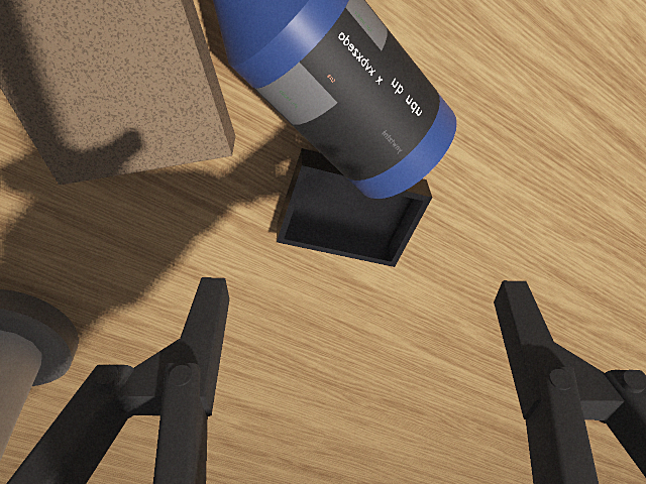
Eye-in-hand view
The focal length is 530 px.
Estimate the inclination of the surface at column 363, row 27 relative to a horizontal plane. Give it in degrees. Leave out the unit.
57

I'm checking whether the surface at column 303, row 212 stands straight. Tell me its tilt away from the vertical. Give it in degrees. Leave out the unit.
90

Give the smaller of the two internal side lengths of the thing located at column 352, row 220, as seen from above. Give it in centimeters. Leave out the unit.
5.0

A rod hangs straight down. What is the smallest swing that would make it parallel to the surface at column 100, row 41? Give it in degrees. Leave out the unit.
90

